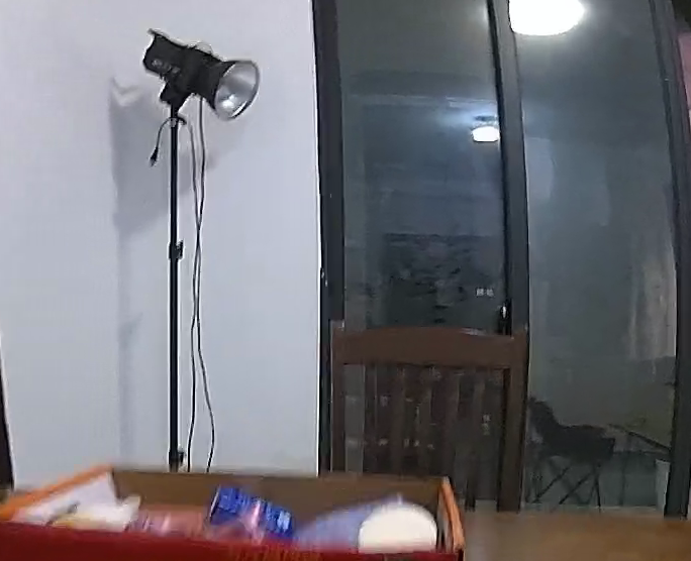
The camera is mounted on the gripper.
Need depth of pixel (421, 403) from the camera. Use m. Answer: 1.57 m.
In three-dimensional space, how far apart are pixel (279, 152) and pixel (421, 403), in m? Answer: 1.02 m.
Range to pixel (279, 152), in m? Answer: 2.28 m.
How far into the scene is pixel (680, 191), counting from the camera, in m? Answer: 2.30 m.
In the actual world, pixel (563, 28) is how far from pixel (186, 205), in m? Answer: 1.40 m.
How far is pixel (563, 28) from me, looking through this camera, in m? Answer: 2.42 m.
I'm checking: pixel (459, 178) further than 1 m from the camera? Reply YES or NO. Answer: YES.
